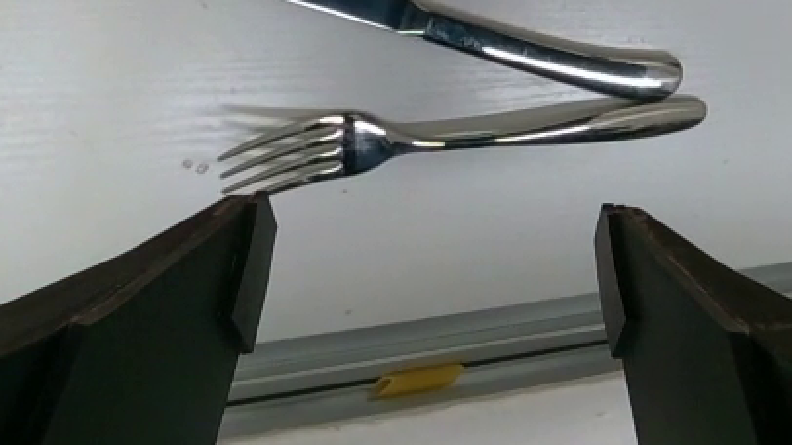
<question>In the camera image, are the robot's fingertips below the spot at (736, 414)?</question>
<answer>No.</answer>
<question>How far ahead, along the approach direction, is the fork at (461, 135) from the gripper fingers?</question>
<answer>About 10.3 cm along the axis.</answer>
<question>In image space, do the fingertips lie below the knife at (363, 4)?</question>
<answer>Yes.</answer>
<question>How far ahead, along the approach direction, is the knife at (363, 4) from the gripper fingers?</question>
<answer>About 11.7 cm along the axis.</answer>
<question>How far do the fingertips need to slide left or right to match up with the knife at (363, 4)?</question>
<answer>That's 2.8 cm left.</answer>
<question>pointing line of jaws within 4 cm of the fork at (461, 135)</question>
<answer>no</answer>
